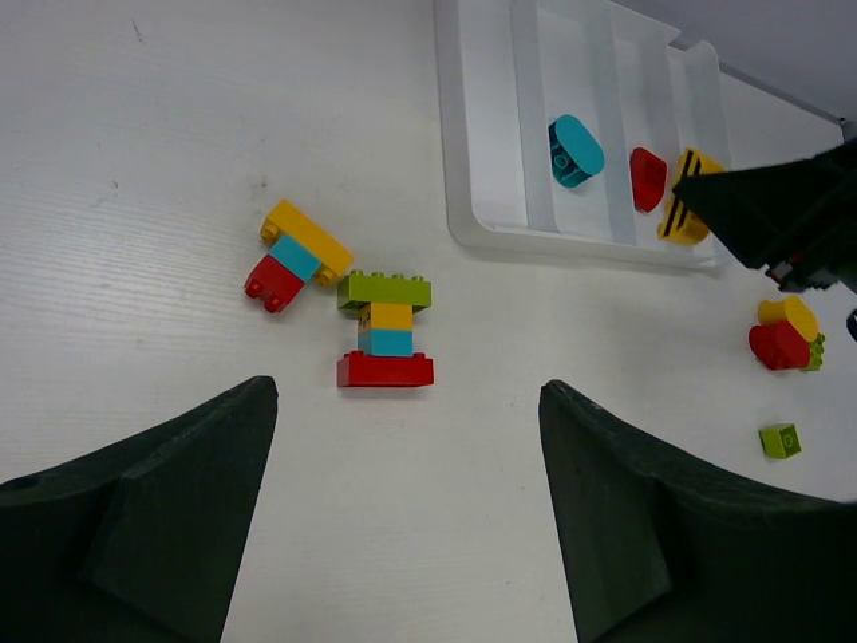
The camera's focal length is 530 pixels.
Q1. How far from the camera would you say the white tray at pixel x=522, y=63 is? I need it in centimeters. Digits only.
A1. 49

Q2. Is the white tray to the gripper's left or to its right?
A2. right

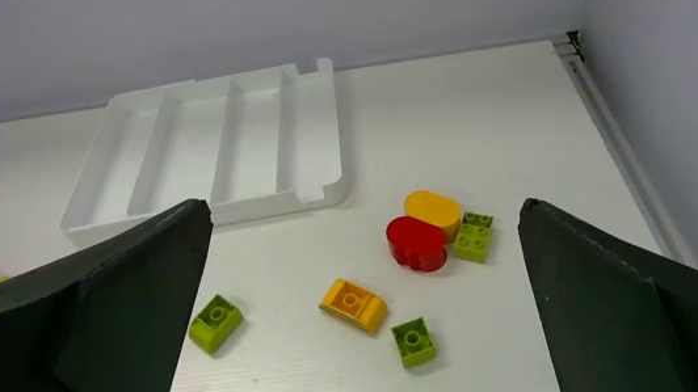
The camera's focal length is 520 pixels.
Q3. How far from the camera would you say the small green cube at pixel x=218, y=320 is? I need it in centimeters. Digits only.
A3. 51

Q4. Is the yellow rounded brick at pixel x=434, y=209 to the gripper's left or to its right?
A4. right

